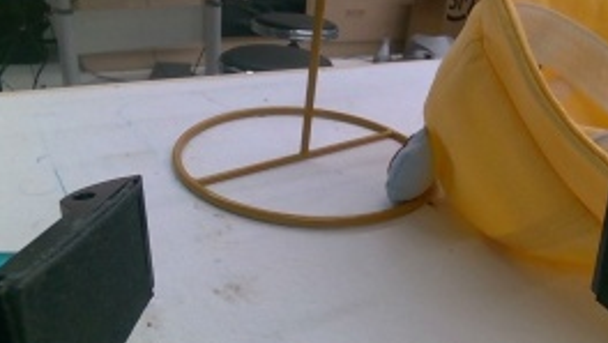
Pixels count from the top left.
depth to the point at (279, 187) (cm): 28
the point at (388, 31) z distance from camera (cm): 313
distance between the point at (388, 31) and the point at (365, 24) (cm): 19
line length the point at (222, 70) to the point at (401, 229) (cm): 116
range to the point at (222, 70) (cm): 134
